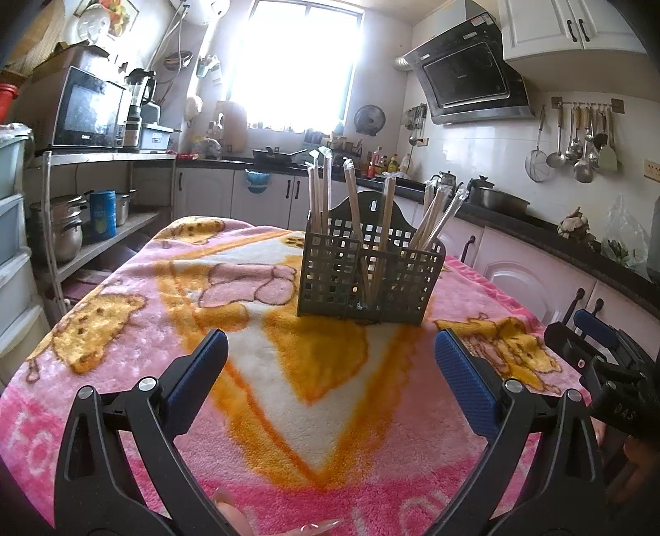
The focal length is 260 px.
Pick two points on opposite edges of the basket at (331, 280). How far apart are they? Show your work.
True size ≈ 17.6 cm
Edges: (367, 321), (379, 194)
Size in pixels = √((379 - 367)² + (321 - 194)²) = 128 px
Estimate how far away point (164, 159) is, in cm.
124.7
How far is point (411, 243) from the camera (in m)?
0.355
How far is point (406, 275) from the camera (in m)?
0.306
